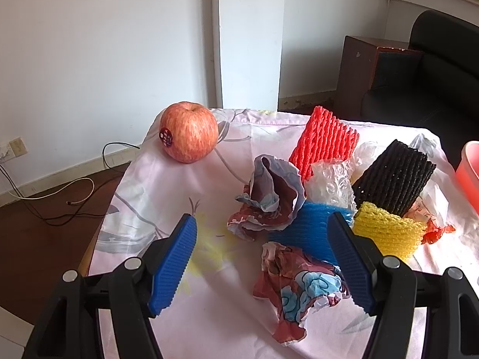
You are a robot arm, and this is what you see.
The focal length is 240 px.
Width-wise, the red apple near (188, 132) comes in at 3 inches.
Judging by eye, the cloth-covered table near (204, 329) is 6 inches from the camera.
The red apple near (188, 132) is at a depth of 11 inches.
